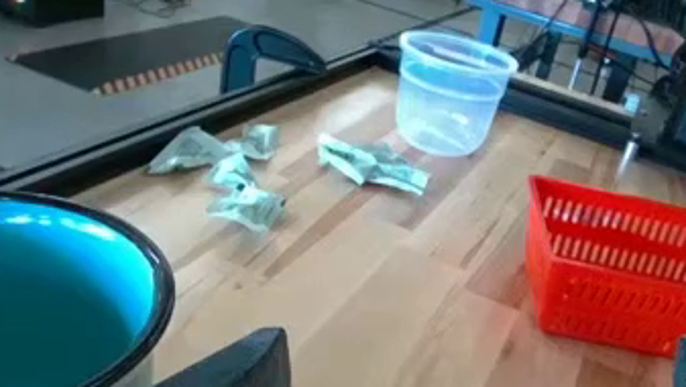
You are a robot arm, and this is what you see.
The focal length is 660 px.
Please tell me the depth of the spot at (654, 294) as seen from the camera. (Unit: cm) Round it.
34 cm
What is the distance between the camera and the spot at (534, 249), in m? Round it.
0.41 m
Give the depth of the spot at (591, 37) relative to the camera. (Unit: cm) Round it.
173 cm
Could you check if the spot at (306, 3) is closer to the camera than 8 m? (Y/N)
Y
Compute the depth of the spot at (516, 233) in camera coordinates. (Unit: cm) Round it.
49 cm
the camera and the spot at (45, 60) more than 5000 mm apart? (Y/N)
N
